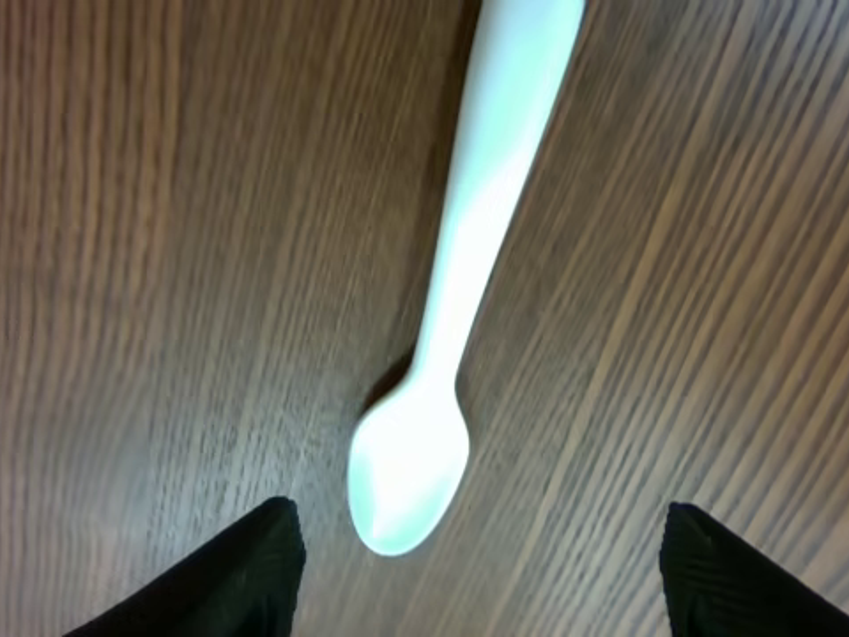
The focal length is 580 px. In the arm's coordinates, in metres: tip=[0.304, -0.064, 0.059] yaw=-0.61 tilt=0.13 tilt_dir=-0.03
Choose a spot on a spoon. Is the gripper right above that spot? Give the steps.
Spoon: pixel (409, 448)
Spot straight below the gripper: (458, 370)
Error right in the image ≈ -0.014 m
Error up in the image ≈ -0.024 m
Image right, in the arm's axes = (cos(yaw), sin(yaw)) = (cos(-0.61), sin(-0.61)) = (0.820, -0.573)
Image up, in the arm's axes = (-sin(yaw), cos(yaw)) = (0.573, 0.820)
Move = error right × image right + error up × image up = -0.014 × (0.820, -0.573) + (-0.024) × (0.573, 0.820) = (-0.025, -0.012) m
Target = tip + move = (0.304, -0.064) + (-0.025, -0.012) = (0.279, -0.076) m
Distance to move = √((-0.025)² + (-0.012)²) = 0.028 m
Lined up (within 0.02 m)? 0.028 ≥ 0.02, so no
